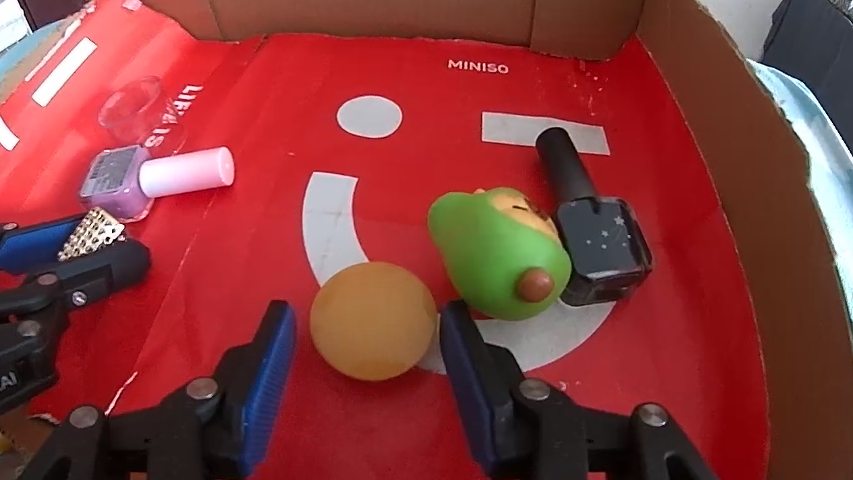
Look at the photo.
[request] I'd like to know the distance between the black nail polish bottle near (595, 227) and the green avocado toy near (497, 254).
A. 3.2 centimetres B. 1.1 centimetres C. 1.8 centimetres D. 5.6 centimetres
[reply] D
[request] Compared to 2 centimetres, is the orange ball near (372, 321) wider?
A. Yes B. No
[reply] A
